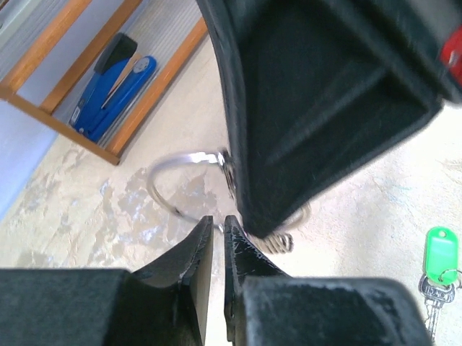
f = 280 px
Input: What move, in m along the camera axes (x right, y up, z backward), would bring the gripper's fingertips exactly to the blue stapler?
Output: (-0.177, 0.120, -0.236)
